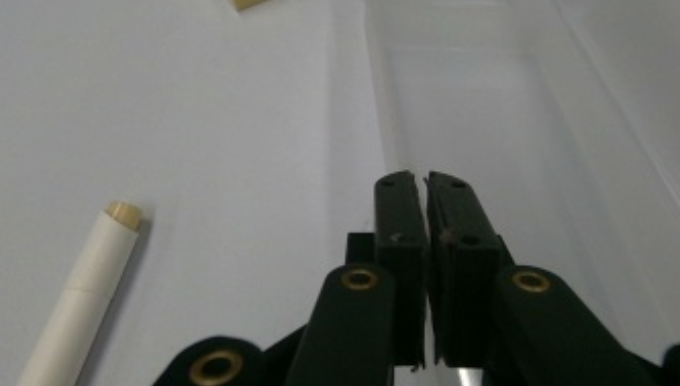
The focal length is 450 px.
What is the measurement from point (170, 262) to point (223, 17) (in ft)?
0.362

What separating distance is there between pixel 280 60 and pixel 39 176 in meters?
0.095

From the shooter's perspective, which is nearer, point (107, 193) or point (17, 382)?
point (17, 382)

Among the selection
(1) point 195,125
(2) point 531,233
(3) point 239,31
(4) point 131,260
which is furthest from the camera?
(3) point 239,31

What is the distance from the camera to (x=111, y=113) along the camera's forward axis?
0.567 feet

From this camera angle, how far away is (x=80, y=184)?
15.9 cm

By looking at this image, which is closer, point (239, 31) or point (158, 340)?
point (158, 340)

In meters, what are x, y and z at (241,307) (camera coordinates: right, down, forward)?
(-0.029, 0.034, 0.136)

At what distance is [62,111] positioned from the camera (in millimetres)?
174

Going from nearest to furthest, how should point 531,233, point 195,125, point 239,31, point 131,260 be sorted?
point 531,233, point 131,260, point 195,125, point 239,31

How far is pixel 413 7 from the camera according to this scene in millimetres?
174

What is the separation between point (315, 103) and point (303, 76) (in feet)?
0.047

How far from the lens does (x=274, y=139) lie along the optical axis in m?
0.163

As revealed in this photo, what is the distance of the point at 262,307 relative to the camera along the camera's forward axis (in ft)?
0.444

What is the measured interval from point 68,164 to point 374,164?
10.8 centimetres

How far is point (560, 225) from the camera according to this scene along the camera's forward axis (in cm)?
11.6

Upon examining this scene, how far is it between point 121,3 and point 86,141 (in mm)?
74

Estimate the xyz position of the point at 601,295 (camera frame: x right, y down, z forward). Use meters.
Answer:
(0.062, 0.024, 0.101)

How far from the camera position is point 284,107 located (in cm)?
16.9

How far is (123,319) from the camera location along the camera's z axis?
0.137 meters

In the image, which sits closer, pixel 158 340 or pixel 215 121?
pixel 158 340

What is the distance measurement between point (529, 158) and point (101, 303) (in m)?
0.138

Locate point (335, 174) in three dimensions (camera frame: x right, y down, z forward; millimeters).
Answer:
(-1, -6, 155)
